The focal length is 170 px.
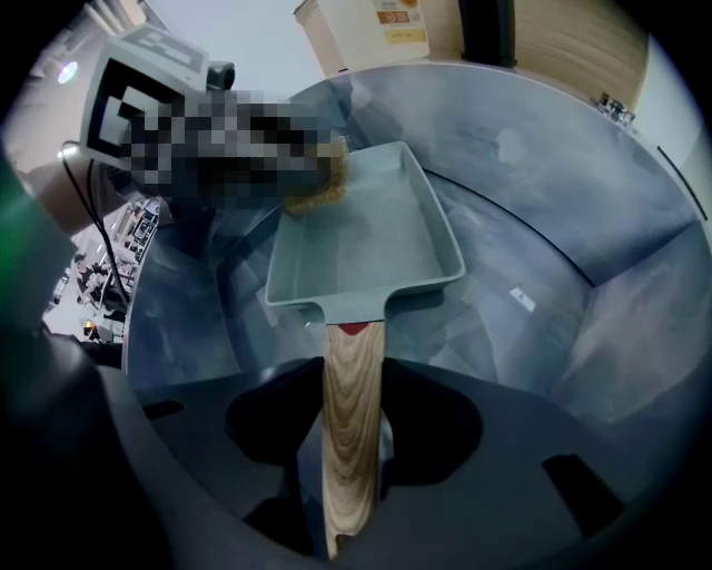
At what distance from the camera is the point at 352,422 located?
0.08m

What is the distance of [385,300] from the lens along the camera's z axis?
11.2 cm

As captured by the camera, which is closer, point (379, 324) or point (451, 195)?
point (379, 324)

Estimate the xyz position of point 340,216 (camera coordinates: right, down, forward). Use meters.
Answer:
(-0.019, -0.079, 0.200)

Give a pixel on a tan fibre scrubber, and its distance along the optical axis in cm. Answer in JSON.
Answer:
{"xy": [335, 187], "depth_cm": 16.3}

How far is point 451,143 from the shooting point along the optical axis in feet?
0.44

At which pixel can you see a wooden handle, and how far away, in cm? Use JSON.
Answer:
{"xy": [352, 429], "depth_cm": 7.5}

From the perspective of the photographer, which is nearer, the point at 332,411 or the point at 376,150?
the point at 332,411

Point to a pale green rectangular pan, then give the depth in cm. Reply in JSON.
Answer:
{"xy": [366, 234], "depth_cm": 17.8}

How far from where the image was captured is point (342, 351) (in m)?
0.10

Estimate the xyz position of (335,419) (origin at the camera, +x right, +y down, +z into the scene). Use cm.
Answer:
(-1.2, 8.0, 8.0)

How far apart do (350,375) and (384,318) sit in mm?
41

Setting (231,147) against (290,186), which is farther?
(290,186)

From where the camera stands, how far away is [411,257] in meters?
0.15

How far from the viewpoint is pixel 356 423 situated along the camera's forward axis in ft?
0.25

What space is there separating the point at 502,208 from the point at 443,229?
101 millimetres

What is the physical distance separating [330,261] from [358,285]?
1.72 inches

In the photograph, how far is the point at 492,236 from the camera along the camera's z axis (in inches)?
5.48

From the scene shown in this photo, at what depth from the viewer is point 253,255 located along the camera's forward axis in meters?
0.22

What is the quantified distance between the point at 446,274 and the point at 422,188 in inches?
3.76
